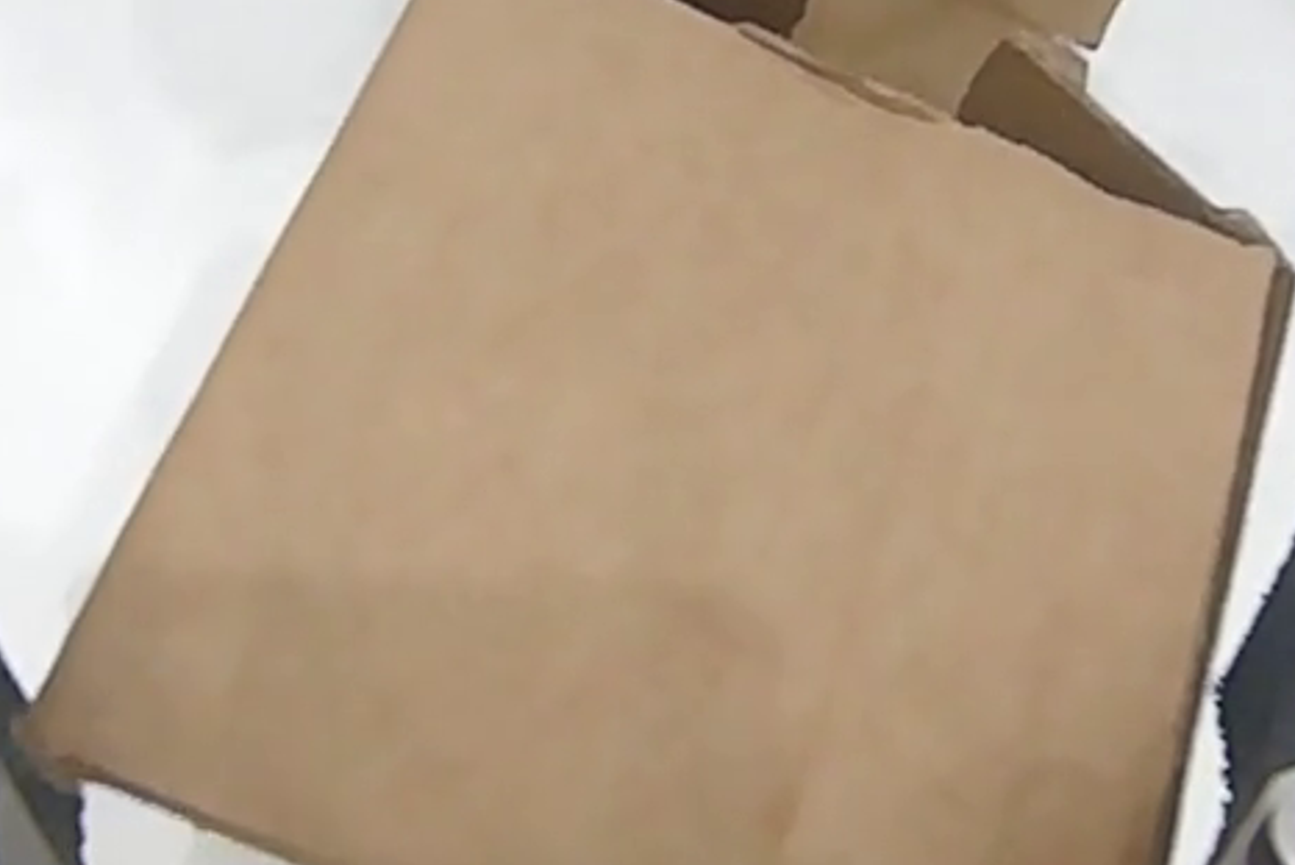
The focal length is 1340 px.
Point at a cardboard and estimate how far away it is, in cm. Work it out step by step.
Pixel: (676, 540)
Edge pixels: (293, 221), (1220, 590)
Apparent span = √((1220 - 293)² + (590 - 221)²) = 998 px
Actual span ≈ 7.9 cm
Distance from the camera = focal length × actual span / apparent span = 1340 × 7.9 / 998 = 10.6 cm
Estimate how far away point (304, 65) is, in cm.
20.2
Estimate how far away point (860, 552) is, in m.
0.10
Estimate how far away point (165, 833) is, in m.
0.16
